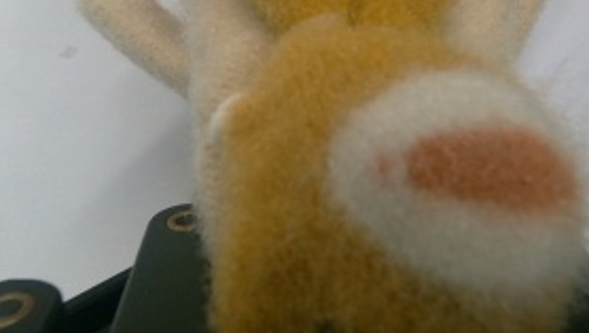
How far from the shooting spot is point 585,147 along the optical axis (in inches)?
6.43

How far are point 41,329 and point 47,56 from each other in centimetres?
13.1

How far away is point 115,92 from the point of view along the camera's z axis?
6.39 inches

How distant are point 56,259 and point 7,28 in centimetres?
8.6

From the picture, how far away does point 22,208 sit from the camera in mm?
152

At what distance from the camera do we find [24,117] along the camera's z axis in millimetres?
159

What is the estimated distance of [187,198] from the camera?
0.504 feet

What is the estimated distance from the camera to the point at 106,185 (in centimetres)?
15.5

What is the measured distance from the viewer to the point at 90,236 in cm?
15.0

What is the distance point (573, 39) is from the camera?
0.172 meters

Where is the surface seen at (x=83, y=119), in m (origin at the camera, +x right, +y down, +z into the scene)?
(-0.073, -0.016, 0.159)

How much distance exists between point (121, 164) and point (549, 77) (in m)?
0.157

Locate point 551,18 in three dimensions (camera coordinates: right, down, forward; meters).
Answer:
(0.099, -0.057, 0.174)

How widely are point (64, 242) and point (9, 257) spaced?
18mm

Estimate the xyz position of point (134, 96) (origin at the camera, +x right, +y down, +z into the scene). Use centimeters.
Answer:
(-5.6, -2.5, 16.2)

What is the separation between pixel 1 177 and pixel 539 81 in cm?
19.2

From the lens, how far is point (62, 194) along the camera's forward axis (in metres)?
0.153
